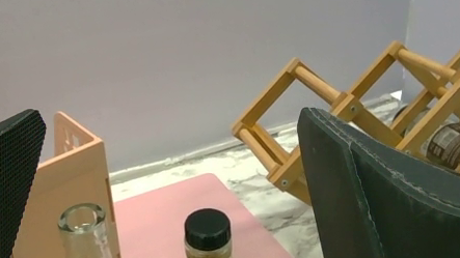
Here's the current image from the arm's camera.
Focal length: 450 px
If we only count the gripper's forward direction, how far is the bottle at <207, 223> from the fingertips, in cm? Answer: Roughly 1.9 centimetres
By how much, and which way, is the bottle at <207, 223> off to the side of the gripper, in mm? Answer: 17 millimetres right
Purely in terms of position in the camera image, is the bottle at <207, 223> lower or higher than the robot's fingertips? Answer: Lower
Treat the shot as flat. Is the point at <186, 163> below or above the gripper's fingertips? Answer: Below
